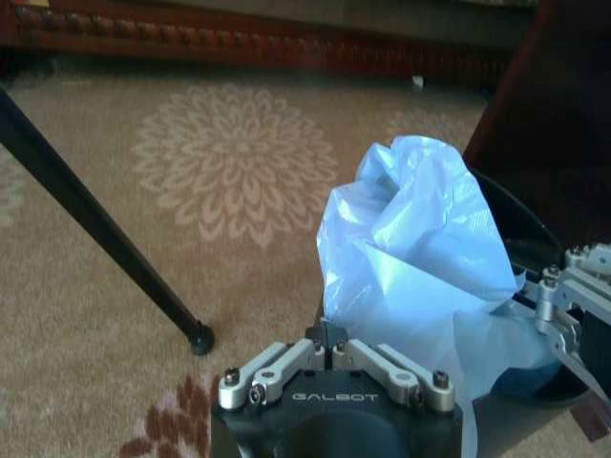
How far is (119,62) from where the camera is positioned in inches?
30.83

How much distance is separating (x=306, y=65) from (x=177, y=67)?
1.142 feet

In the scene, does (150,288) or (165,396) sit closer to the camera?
(150,288)

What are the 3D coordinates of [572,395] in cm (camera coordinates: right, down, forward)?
(17.3, 8.1, 20.5)

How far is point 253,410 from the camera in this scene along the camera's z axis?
0.116 metres

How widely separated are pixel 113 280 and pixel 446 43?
3.231 ft

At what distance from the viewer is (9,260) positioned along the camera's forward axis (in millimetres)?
443

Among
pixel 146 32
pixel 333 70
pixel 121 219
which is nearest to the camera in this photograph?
pixel 121 219

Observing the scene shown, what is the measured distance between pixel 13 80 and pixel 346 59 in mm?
757

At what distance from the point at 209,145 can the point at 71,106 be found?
0.294 meters

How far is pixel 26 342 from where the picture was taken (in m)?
0.390

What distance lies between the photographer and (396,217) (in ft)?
0.653

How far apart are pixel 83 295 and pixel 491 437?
505 millimetres

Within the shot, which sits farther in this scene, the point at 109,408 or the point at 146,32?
the point at 146,32

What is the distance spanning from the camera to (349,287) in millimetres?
203

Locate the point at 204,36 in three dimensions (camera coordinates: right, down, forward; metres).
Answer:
(-0.237, -0.329, 0.694)

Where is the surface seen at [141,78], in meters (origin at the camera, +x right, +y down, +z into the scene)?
(-0.421, -0.288, 0.770)

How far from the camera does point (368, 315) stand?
189 mm

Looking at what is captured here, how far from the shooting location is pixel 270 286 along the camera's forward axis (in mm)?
523

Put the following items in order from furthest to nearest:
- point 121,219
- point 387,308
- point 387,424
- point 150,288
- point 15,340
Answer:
point 121,219 → point 15,340 → point 150,288 → point 387,308 → point 387,424

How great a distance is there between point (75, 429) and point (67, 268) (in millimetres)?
189

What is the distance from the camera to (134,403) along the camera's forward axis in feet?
1.247

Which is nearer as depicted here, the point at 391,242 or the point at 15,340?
the point at 391,242
